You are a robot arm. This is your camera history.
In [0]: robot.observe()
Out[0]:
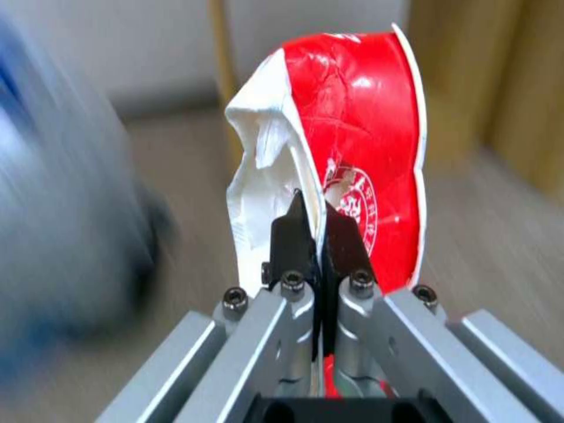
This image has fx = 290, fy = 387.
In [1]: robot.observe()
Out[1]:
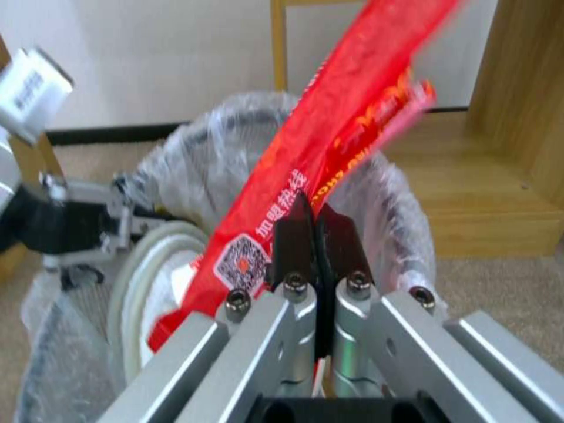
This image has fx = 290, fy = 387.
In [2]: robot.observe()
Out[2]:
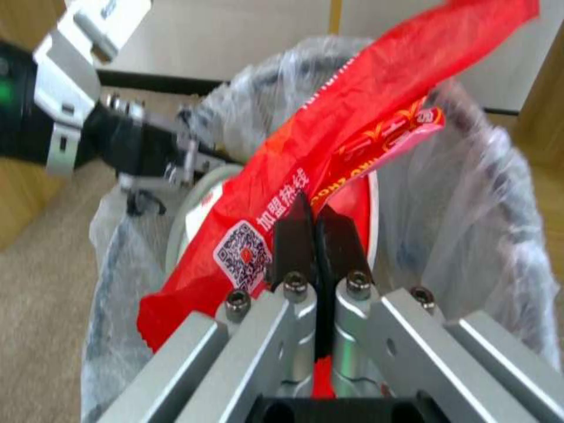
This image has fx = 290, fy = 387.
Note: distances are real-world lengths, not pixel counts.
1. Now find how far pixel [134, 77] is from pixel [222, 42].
32.3 cm
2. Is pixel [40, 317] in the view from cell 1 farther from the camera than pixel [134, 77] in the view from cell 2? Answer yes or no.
no
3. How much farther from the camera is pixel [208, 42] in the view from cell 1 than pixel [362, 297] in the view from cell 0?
76.6 cm
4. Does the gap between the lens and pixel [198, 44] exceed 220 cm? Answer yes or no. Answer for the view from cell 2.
no
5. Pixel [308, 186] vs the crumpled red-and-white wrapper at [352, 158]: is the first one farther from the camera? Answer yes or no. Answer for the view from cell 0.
no
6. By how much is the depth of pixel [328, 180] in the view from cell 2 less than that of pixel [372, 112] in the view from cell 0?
2.2 cm
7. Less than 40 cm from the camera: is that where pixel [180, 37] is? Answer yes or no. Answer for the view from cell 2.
no
